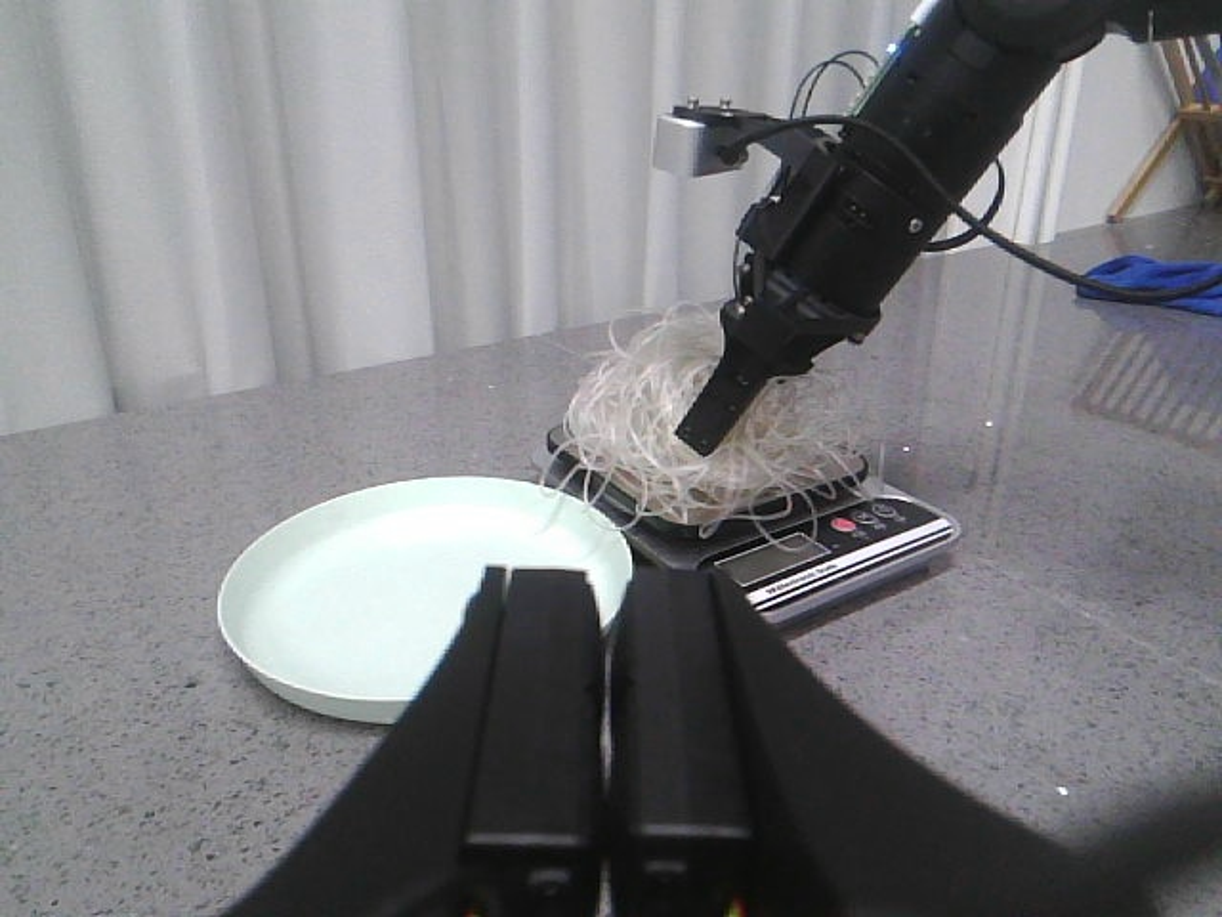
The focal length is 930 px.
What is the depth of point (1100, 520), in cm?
51.3
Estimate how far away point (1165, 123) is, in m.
1.269
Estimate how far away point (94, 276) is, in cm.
65.5
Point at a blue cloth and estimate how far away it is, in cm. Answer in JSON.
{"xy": [1135, 272], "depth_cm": 94.8}
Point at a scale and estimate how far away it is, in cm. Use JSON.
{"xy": [863, 533], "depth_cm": 45.4}
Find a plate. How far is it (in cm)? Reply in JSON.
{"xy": [340, 606], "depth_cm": 43.8}
